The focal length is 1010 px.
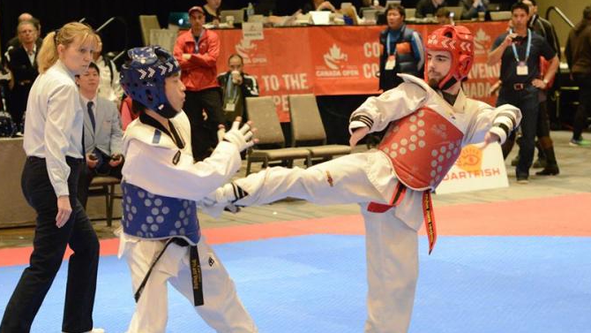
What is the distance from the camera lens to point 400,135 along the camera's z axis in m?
4.76

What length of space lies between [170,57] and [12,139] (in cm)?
547

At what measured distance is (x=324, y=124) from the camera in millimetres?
14177

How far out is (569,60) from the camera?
15.7 metres

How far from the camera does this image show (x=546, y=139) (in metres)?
11.9

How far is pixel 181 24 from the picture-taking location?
13.7 metres

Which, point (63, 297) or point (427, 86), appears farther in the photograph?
point (63, 297)

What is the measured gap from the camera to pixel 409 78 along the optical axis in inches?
190

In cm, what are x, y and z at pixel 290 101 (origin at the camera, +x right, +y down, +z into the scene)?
(-6, -74, 1155)

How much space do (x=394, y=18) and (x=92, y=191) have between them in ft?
15.8

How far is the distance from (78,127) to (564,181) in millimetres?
7747

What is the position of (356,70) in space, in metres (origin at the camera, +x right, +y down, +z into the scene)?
(0.86, -1.36, 14.28)

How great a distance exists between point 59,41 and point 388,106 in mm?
1734

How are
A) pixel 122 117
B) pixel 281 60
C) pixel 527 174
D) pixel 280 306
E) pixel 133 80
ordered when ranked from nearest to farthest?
pixel 133 80 → pixel 280 306 → pixel 122 117 → pixel 527 174 → pixel 281 60

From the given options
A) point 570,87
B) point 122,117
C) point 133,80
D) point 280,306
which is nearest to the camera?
point 133,80

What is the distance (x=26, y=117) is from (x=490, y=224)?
5.09 metres

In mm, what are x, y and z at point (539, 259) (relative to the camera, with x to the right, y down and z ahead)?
(1840, 699, 7637)

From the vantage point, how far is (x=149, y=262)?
4.21 m

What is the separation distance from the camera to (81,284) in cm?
553

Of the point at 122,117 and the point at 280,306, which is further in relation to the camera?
the point at 122,117

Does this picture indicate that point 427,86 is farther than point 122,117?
No

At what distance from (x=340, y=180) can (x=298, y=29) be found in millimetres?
9432

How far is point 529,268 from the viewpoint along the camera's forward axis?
7327 millimetres
